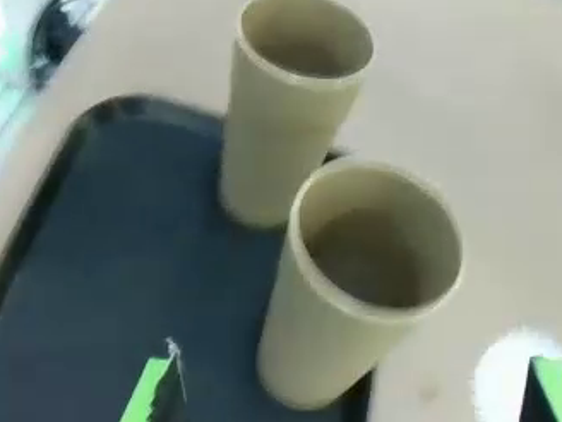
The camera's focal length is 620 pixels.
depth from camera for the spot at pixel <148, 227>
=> 445 mm
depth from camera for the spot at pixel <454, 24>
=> 668 mm
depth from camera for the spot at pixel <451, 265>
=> 288 mm
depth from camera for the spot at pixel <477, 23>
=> 680 mm
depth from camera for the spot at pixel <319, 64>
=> 405 mm
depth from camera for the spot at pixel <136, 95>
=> 516 mm
